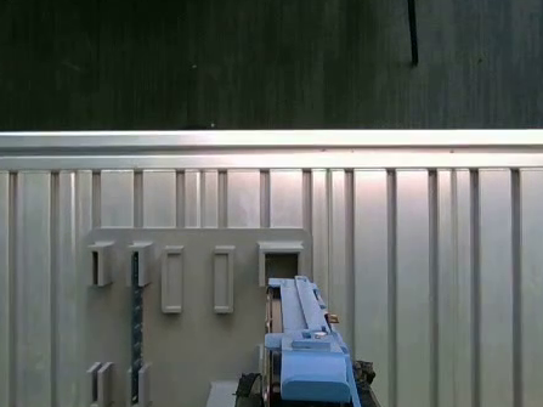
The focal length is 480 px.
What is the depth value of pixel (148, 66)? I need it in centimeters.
Depth: 126.8 cm.

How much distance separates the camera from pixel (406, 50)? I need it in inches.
About 50.0 in.

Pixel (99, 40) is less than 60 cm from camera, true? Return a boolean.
False

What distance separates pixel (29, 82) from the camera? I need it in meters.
1.265 m, roughly.

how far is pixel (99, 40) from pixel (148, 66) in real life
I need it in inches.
Approximately 5.9 in.

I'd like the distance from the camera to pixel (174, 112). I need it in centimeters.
I'd estimate 126.8 cm.

